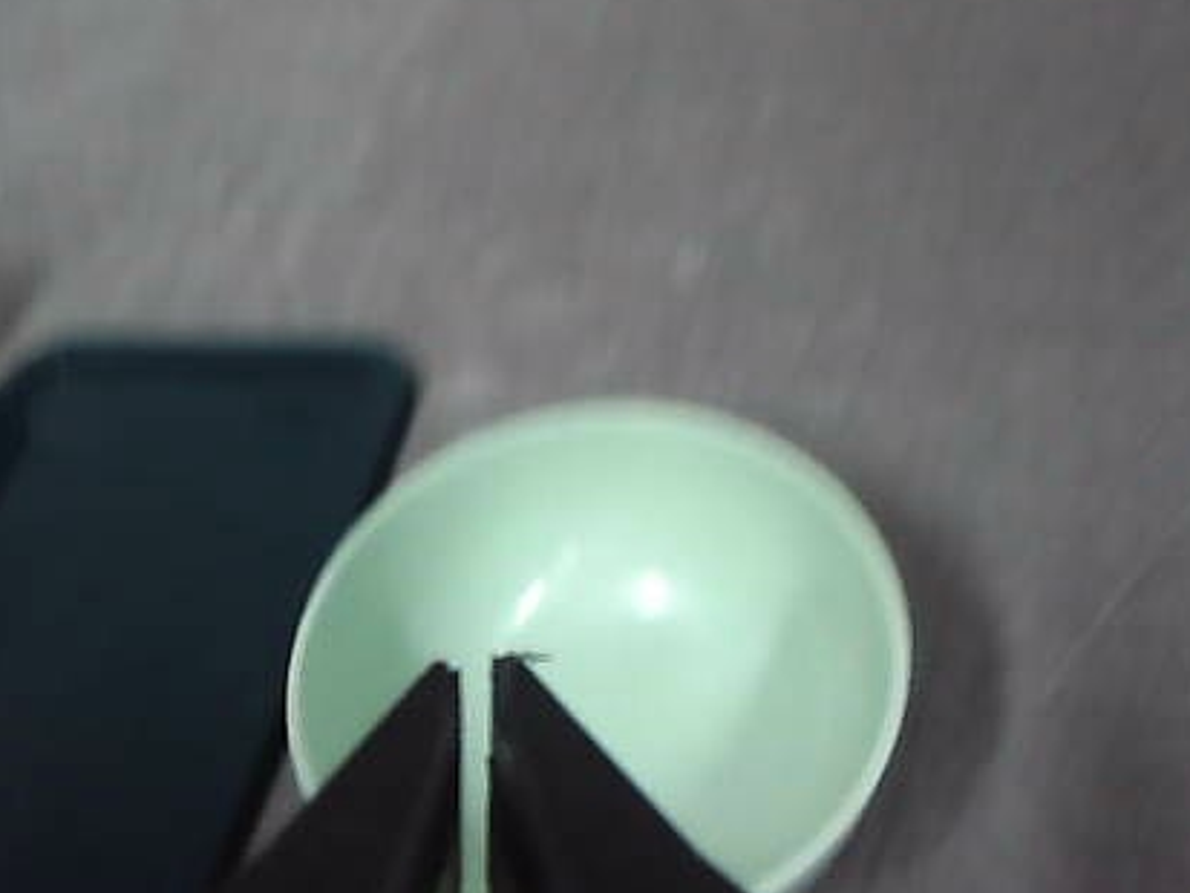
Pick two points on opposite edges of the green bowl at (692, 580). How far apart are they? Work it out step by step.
Real size ≈ 14.0 cm
Opposite edges: (290, 715), (907, 615)
Size in pixels = √((907 - 290)² + (715 - 615)²) = 625 px
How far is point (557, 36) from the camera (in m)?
0.563
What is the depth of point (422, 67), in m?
0.573
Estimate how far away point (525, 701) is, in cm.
11.3
